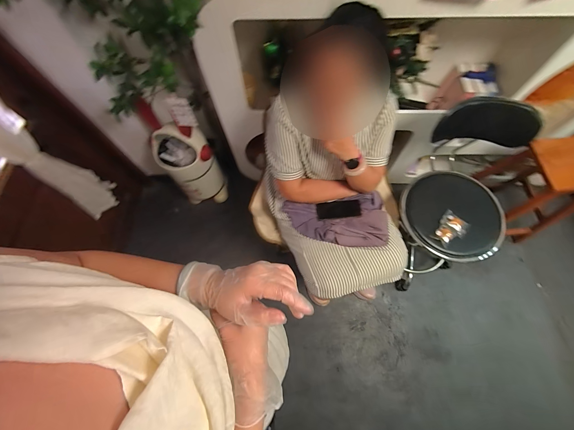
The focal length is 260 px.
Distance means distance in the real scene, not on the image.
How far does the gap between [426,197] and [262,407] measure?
98.4 centimetres

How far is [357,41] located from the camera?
615 millimetres

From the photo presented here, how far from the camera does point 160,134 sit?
43.89 inches

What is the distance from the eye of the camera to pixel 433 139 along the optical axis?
88.6 centimetres

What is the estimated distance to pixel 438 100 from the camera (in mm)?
1160

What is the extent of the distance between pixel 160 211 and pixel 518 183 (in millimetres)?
2234

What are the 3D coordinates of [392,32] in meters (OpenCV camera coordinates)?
(0.333, -0.575, 0.805)

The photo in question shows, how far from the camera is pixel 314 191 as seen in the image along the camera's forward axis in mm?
952

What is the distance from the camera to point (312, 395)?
1265 millimetres

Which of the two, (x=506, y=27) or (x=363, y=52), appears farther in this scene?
(x=506, y=27)

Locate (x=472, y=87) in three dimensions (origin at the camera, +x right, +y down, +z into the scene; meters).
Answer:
(0.777, -0.533, 1.072)

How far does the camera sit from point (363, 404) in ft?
4.081

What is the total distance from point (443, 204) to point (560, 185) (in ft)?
1.476

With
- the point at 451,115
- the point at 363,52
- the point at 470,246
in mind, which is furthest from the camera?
the point at 470,246

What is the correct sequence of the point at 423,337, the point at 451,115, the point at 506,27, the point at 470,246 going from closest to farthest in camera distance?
the point at 451,115 < the point at 470,246 < the point at 506,27 < the point at 423,337

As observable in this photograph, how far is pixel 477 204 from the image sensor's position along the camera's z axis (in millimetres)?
931

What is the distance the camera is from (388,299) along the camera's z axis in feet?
4.602

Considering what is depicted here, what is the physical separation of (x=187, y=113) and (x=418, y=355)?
4.850 ft

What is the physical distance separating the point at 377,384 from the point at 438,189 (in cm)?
98.2

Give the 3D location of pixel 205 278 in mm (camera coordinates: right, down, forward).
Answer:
(-106, 83, 335)

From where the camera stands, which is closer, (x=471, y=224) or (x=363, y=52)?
(x=363, y=52)

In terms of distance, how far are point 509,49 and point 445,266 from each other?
3.420 ft

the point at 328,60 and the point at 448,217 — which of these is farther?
the point at 448,217
